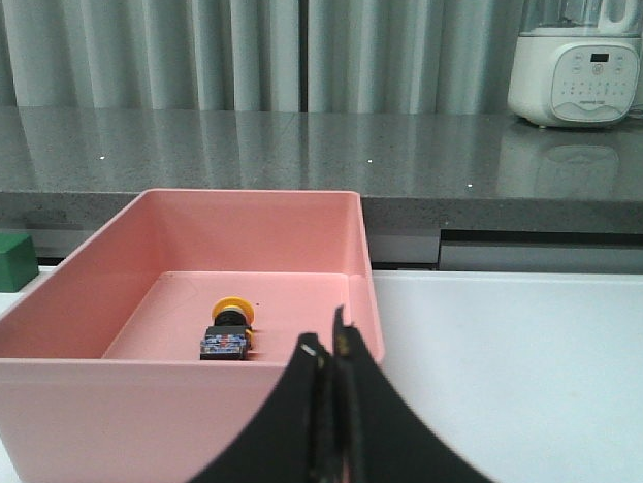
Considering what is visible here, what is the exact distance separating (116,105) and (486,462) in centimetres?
110.0

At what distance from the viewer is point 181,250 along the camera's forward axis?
1.912 ft

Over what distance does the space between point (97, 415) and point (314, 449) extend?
10.69 inches

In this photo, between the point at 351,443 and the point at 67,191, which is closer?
the point at 351,443

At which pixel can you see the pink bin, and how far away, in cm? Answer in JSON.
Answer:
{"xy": [181, 398], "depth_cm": 29.3}

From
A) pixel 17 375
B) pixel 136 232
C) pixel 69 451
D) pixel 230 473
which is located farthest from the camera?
pixel 136 232

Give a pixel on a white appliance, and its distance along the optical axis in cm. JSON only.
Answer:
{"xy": [579, 62], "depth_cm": 88.3}

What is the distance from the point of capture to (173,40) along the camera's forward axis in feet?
3.636

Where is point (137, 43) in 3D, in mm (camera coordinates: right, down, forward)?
(-404, -435, 1118)

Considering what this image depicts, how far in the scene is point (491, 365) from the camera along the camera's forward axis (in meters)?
0.447

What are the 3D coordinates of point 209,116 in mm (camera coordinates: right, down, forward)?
(-235, -262, 1059)

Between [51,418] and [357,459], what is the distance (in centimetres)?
29.4

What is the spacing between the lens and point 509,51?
108.7 centimetres

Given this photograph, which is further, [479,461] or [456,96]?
[456,96]

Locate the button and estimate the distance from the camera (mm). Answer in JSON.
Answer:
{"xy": [229, 329], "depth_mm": 432}

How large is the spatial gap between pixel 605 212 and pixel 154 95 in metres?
0.933

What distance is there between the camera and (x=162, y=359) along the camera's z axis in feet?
1.469

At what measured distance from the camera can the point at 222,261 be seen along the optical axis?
58.8 centimetres

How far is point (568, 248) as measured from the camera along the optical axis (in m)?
0.605

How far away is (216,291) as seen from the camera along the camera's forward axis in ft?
1.812
